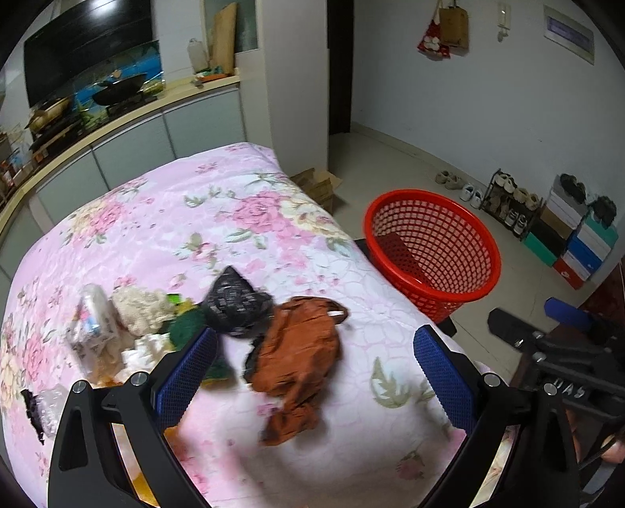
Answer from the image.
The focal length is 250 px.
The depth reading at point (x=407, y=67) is 144.0cm.
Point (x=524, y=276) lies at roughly 101.9cm from the camera.
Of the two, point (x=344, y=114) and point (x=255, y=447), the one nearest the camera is point (x=255, y=447).
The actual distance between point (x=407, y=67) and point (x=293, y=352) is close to 218.3cm.
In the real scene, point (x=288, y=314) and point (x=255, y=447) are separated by 10.4cm, point to point.
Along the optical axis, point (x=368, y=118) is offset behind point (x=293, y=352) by 195.1cm.
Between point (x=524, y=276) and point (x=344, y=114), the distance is 207.7cm.
